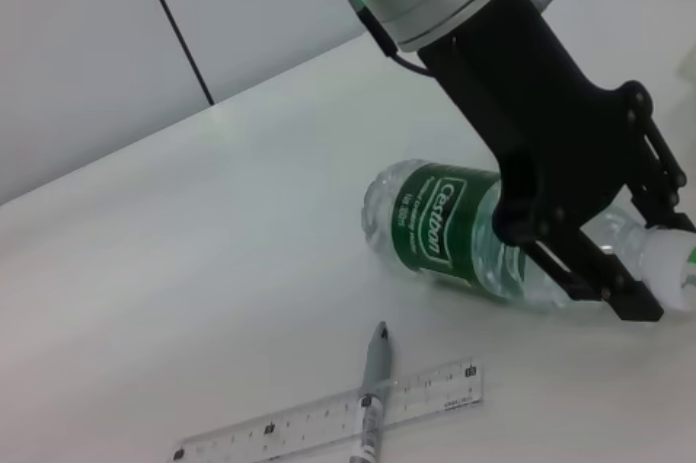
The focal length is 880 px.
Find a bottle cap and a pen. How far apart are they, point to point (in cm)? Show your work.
Bottle cap: at (677, 258), depth ≈ 35.9 cm
Pen: at (373, 392), depth ≈ 39.6 cm
Gap across the image ≈ 13.9 cm
Depth gap = 39.6 - 35.9 = 3.7 cm
Straight-line distance = √(gap across the image² + depth gap²) = √(13.9² + 3.7²) = 14.4 cm
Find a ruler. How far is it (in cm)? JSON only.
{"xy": [319, 424], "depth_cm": 40.1}
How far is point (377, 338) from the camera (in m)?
0.43
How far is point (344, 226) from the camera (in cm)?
55.2
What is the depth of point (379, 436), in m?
0.38
